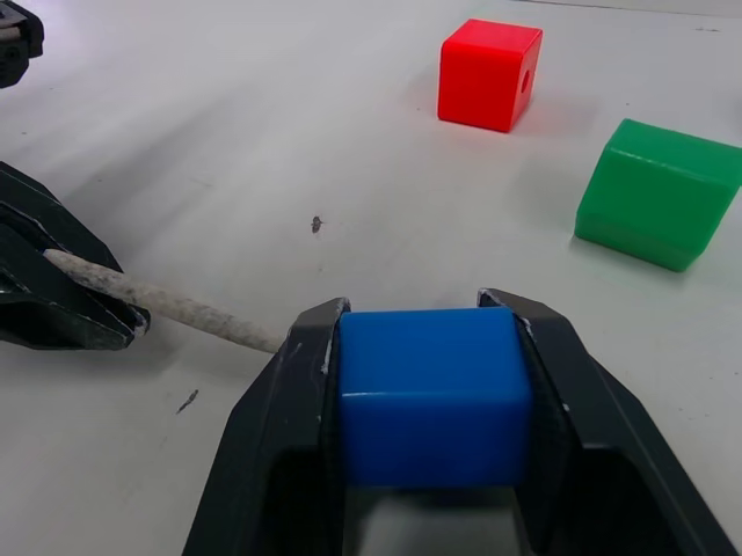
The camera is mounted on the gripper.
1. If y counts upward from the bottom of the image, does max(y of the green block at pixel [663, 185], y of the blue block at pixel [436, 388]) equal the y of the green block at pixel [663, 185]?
yes
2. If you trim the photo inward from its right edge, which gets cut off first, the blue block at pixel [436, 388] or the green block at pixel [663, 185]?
the green block
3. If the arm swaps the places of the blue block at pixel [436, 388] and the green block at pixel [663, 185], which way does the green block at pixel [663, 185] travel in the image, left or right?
left
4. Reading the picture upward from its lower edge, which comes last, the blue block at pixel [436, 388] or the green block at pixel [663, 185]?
the green block
